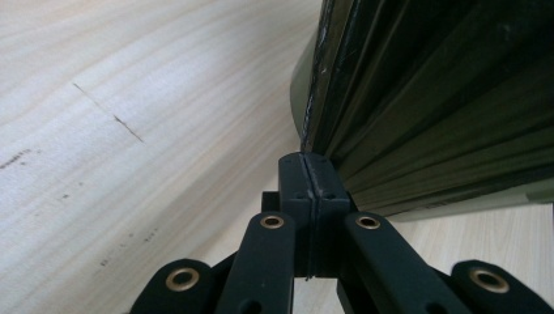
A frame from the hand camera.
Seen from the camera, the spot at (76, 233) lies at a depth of 12 centimeters.
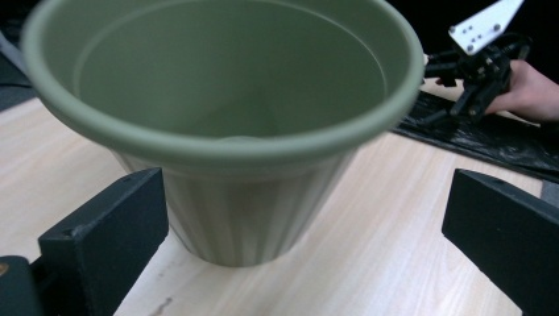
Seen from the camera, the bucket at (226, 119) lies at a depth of 32 centimeters.
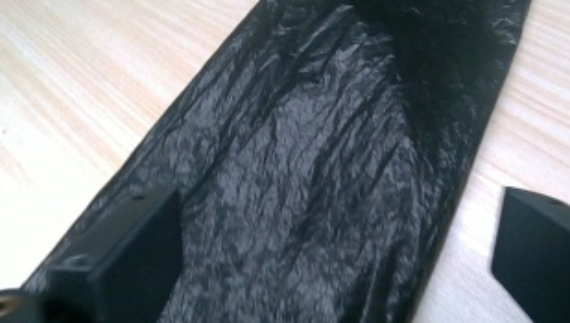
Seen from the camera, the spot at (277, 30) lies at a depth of 20 centimeters.
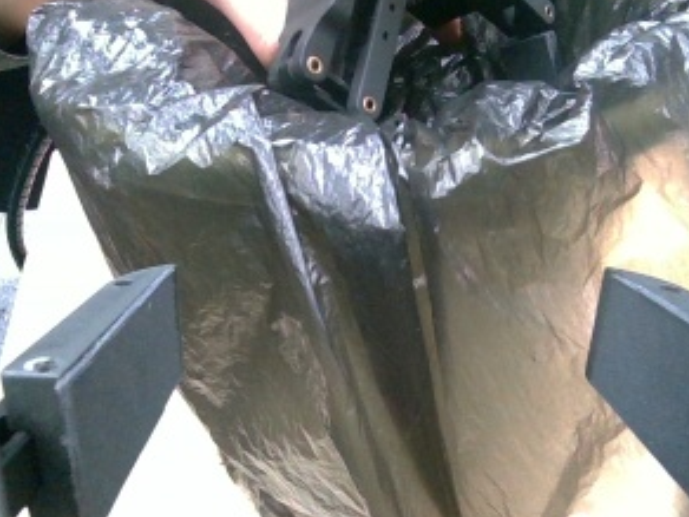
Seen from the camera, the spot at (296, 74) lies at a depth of 15 centimeters.
